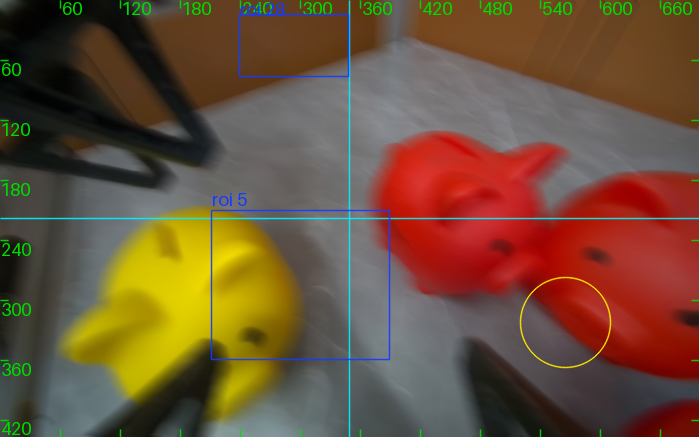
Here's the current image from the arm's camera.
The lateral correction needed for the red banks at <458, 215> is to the right.
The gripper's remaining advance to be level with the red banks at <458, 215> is 0.06 m.
